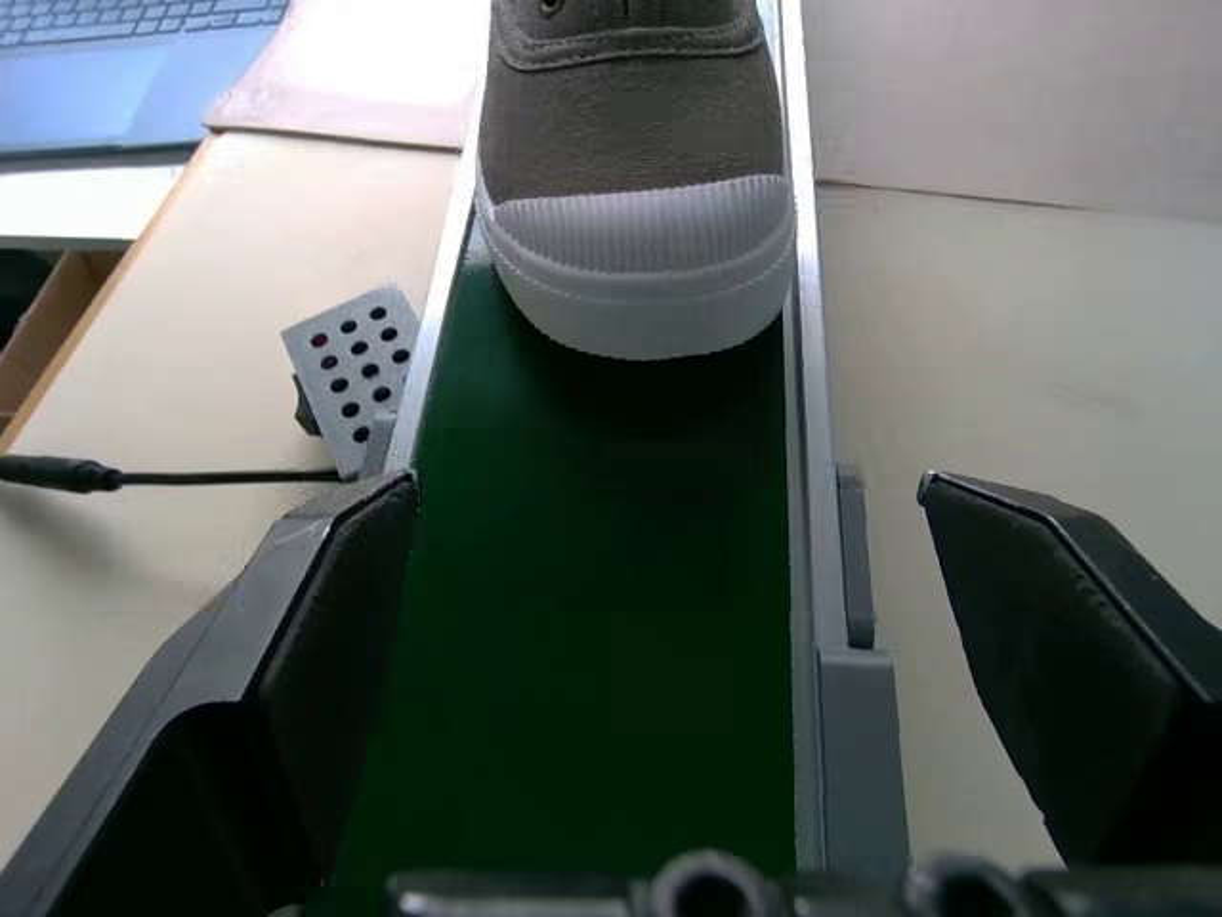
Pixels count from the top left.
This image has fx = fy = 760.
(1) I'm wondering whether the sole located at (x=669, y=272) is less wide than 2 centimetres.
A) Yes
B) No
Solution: B
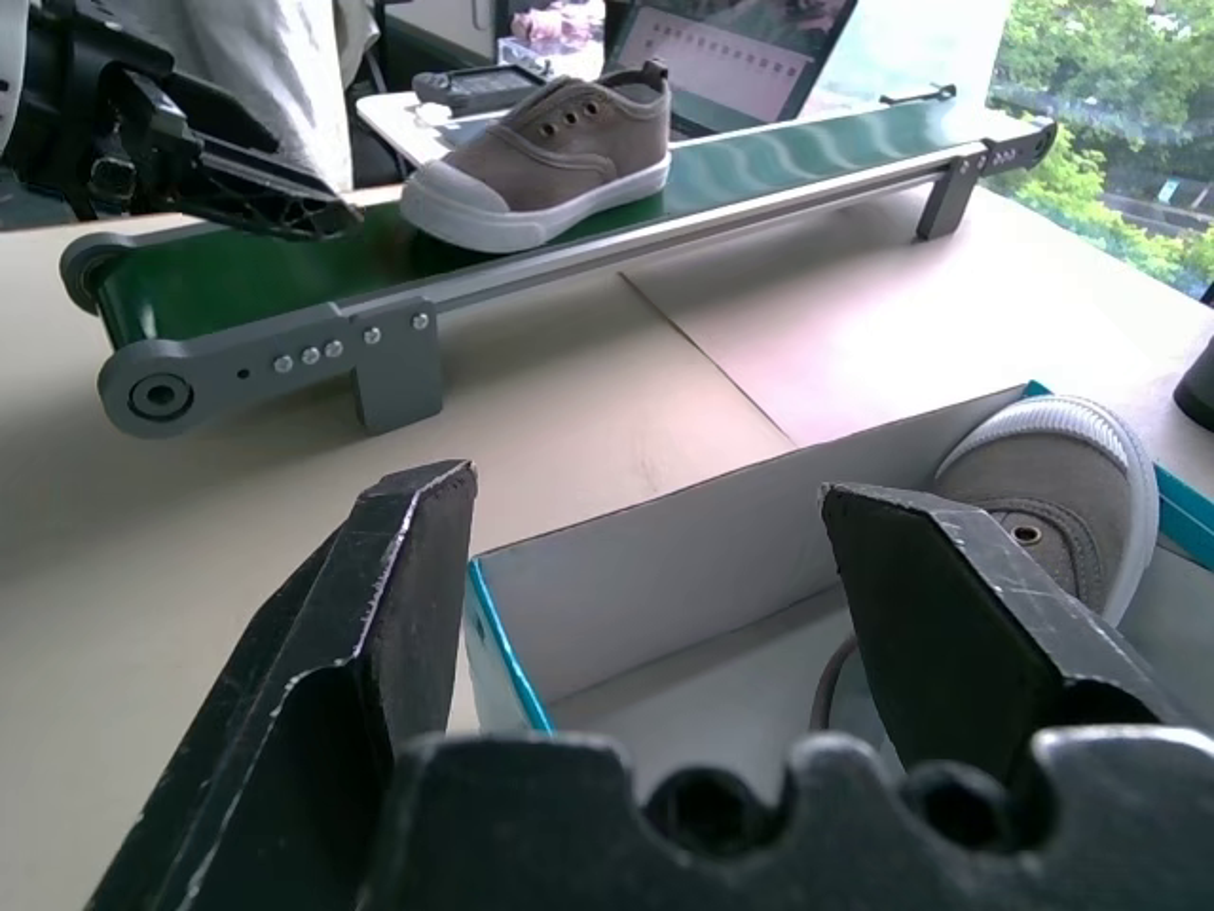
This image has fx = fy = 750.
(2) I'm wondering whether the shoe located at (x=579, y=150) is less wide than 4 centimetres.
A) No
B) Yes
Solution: A
